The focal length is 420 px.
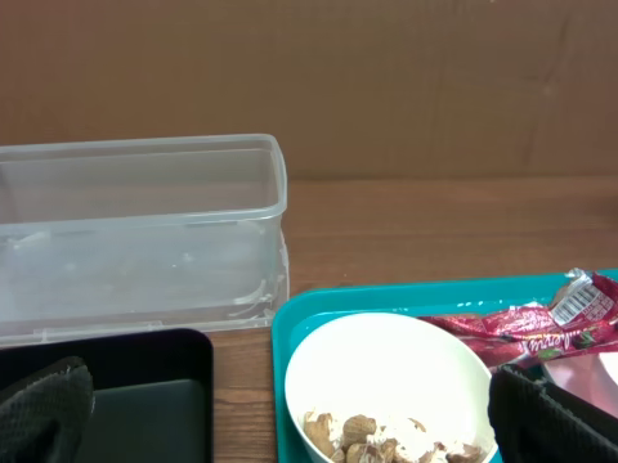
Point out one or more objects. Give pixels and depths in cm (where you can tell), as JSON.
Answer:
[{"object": "bowl", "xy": [388, 386], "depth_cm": 27.2}, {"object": "clear tub", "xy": [98, 232]}, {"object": "wrapper", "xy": [549, 322], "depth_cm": 26.8}]

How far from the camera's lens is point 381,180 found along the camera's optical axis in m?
0.616

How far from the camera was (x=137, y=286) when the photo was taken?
13.18 inches

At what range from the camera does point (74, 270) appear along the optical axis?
0.322 meters

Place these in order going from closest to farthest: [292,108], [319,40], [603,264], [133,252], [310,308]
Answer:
[133,252] → [310,308] → [603,264] → [319,40] → [292,108]

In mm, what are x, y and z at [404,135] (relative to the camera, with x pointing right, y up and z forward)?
(134, 134, 592)

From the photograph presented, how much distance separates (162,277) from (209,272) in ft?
0.123

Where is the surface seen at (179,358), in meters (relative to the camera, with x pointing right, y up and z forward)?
(-0.092, -0.089, 0.291)

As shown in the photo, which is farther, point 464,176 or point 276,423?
point 464,176

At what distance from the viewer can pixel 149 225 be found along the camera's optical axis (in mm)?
296

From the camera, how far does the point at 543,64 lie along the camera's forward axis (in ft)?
1.810

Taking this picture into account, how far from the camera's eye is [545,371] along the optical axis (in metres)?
0.281

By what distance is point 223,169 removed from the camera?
0.455 meters

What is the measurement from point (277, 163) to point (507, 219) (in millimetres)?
306

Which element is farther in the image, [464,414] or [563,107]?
[563,107]

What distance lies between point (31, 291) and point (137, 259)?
0.101 metres

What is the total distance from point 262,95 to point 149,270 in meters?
0.319

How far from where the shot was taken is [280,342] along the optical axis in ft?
1.047
